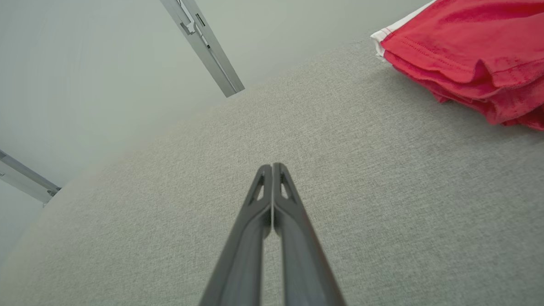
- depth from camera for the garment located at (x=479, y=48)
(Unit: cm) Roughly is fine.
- I'd estimate 18 centimeters.
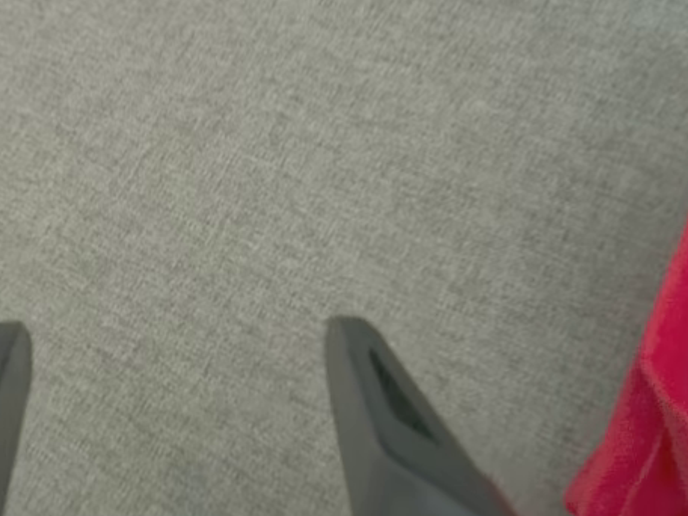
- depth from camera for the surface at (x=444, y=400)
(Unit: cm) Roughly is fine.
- I'd estimate 16 centimeters.
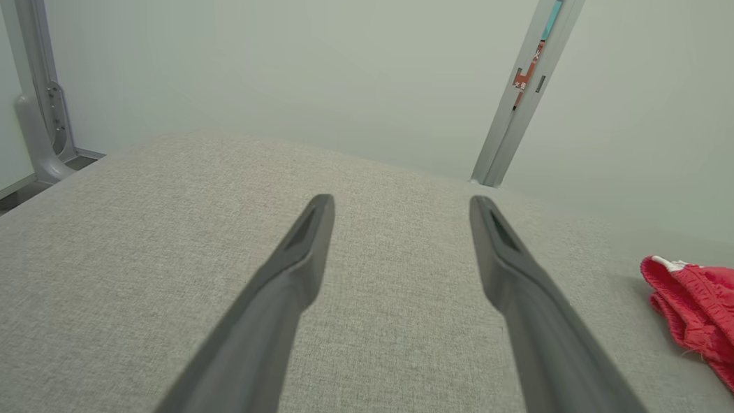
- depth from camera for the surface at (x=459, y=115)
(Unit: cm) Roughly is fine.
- I'd estimate 71 centimeters.
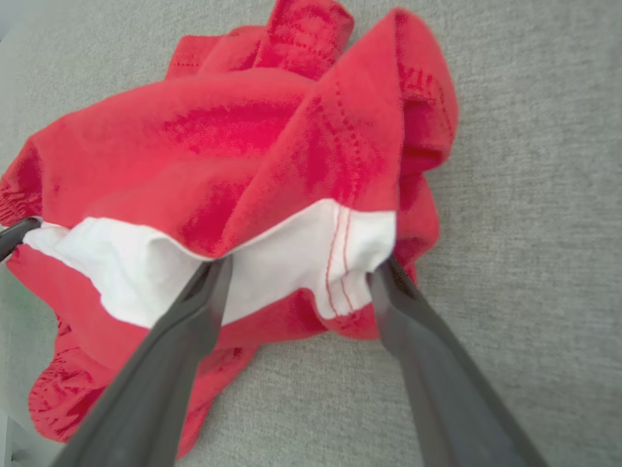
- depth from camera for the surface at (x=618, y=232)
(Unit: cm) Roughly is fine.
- I'd estimate 10 centimeters.
